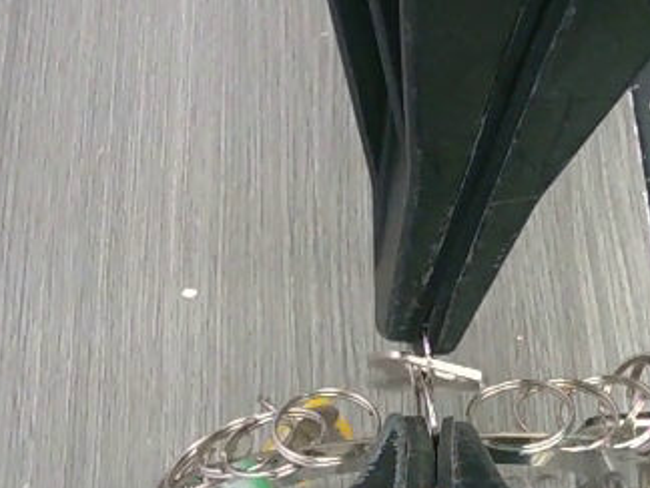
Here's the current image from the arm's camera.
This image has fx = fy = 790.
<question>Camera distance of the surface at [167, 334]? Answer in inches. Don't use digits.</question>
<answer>Thirteen inches.</answer>
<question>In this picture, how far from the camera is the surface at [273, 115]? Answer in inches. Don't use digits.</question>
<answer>Fourteen inches.</answer>
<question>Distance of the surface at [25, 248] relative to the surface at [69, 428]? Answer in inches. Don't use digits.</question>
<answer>Three inches.</answer>
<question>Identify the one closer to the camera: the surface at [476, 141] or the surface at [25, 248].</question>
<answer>The surface at [476, 141].</answer>
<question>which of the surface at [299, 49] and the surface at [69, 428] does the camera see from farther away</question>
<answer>The surface at [299, 49].</answer>
